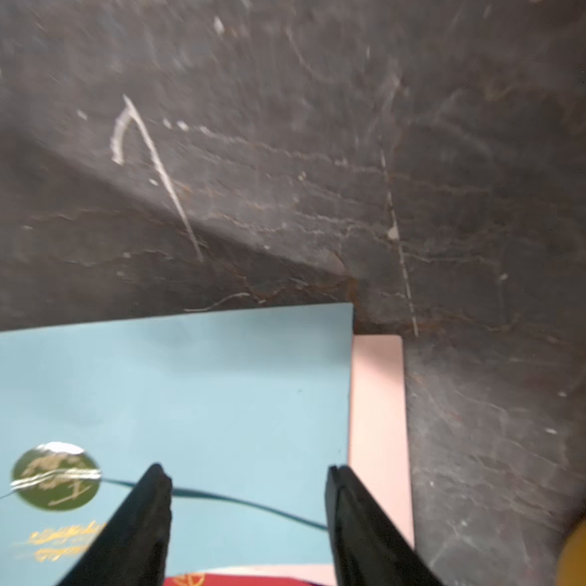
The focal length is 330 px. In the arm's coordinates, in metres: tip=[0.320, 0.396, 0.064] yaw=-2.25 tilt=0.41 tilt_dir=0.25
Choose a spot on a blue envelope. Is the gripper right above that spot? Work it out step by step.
Blue envelope: pixel (216, 394)
Spot straight below the gripper: (293, 396)
Error right in the image ≈ -0.035 m
Error up in the image ≈ -0.005 m
Image right, in the arm's axes = (cos(yaw), sin(yaw)) = (cos(-2.25), sin(-2.25)) = (-0.628, -0.778)
Image up, in the arm's axes = (-sin(yaw), cos(yaw)) = (0.778, -0.628)
Move = error right · image right + error up · image up = -0.035 · (-0.628, -0.778) + (-0.005) · (0.778, -0.628) = (0.018, 0.030) m
New position = tip + move = (0.320, 0.396) + (0.018, 0.030) = (0.338, 0.426) m
Distance to move = √(0.018² + 0.030²) = 0.035 m
Lined up (within 0.02 m)? 0.035 ≥ 0.02, so no
